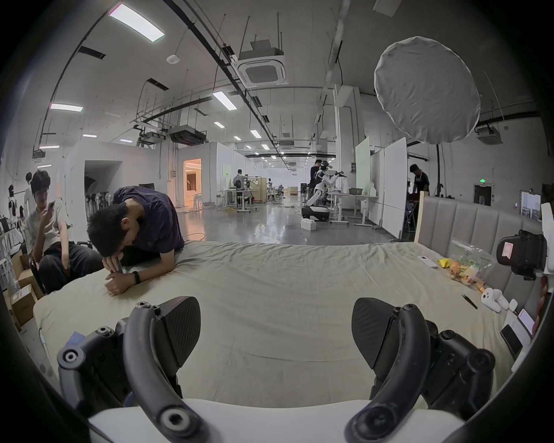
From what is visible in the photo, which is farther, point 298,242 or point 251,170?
point 251,170

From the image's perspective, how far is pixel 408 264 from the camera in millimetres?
657

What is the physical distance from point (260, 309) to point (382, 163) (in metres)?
3.802

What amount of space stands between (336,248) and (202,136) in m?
7.686

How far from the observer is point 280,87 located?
16.635 ft

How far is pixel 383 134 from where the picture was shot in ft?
17.167

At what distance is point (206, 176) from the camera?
6.709 meters

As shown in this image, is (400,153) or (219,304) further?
(400,153)

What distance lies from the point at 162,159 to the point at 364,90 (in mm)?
9176

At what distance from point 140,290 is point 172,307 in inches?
25.43

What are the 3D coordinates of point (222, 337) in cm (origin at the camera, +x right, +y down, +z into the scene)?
(-13.6, 29.1, 33.1)

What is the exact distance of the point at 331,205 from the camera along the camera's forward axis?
5277 mm

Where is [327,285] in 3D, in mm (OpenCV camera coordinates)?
(192, 240, 577)

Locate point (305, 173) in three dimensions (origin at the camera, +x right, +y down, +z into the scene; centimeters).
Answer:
(123.9, -213.0, 690.7)

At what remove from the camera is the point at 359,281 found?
576 mm

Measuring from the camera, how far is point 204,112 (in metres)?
5.862

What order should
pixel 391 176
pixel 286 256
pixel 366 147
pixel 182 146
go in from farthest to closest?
pixel 182 146 → pixel 366 147 → pixel 391 176 → pixel 286 256

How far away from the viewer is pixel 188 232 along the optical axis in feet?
10.586

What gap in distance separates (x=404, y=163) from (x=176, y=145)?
8.553 m

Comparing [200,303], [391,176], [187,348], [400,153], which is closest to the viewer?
[187,348]

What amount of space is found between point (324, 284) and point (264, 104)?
763.2cm

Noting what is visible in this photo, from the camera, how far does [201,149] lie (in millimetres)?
6532

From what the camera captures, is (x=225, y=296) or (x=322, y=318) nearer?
(x=322, y=318)
